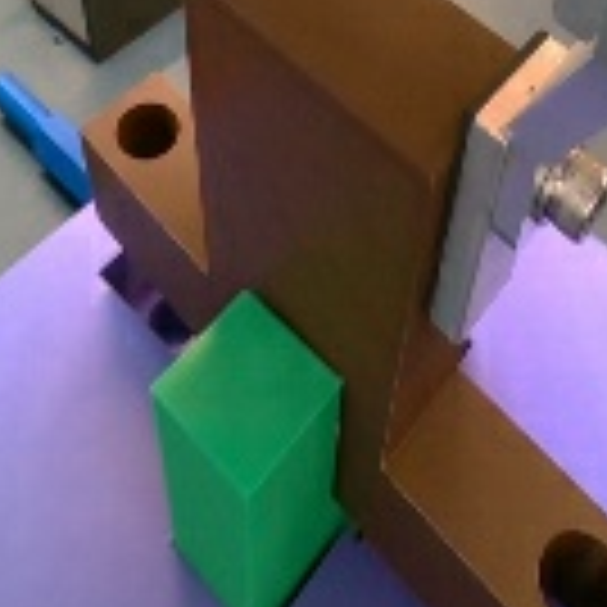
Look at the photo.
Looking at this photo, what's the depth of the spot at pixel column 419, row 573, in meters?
0.177 meters

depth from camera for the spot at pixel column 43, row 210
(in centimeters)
33.3 centimeters

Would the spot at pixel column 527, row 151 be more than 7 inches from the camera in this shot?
No

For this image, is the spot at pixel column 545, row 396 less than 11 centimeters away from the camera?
No

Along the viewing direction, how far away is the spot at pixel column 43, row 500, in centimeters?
19.8 centimeters

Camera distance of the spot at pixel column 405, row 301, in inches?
5.2 inches

